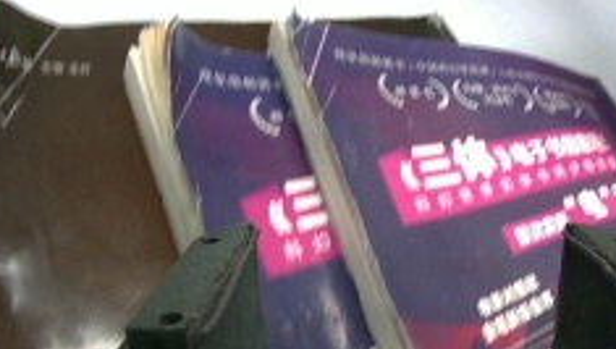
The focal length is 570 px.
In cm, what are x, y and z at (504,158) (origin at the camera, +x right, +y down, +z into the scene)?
(7.1, -0.6, 19.9)

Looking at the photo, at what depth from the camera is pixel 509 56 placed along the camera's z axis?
9.75 inches

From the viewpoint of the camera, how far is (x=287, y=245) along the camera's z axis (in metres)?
0.16

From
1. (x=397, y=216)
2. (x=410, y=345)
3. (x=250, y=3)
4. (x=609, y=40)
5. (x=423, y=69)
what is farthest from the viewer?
(x=609, y=40)

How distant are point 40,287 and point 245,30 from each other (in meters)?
0.12

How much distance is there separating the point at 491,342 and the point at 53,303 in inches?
4.34

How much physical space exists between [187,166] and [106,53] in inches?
2.35

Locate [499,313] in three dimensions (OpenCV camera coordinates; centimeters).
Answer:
(5.4, 3.9, 15.4)

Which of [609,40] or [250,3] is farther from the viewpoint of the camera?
[609,40]

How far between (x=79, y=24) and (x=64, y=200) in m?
0.07

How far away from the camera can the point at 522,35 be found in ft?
1.00

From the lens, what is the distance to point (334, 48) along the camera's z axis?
20.1 centimetres

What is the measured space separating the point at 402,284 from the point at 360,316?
0.01 m

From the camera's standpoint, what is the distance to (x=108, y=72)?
18.6cm

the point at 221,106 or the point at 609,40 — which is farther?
the point at 609,40

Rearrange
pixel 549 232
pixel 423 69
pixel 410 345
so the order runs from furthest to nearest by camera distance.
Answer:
pixel 423 69, pixel 549 232, pixel 410 345

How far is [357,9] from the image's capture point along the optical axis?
265 millimetres

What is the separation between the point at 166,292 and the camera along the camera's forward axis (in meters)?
0.08

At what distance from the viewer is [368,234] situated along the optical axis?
0.15 m

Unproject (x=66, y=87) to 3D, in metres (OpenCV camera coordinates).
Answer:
(-0.069, -0.025, 0.175)

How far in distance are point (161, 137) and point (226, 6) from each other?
0.301ft

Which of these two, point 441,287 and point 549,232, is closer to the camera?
point 441,287

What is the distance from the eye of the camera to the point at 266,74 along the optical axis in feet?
0.64
